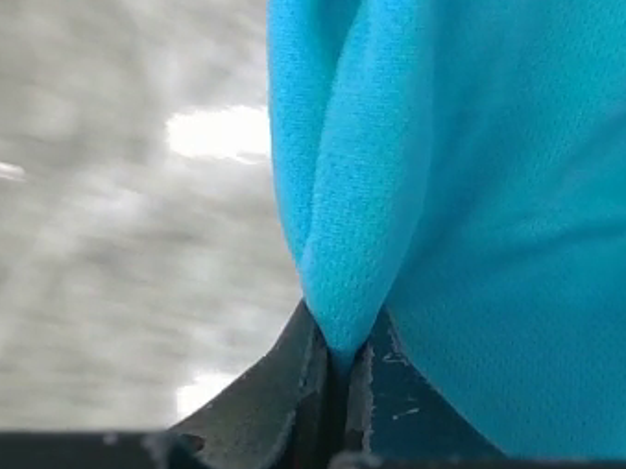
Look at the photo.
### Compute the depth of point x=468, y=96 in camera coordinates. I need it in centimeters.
15.1 centimeters

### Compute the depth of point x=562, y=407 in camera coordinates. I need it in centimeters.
15.7 centimeters

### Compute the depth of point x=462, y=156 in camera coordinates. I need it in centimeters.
15.3 centimeters

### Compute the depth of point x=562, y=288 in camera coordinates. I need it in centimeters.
15.8 centimeters

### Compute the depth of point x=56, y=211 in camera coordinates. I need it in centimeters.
24.1 centimeters

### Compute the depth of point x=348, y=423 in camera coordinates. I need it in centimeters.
8.7 centimeters

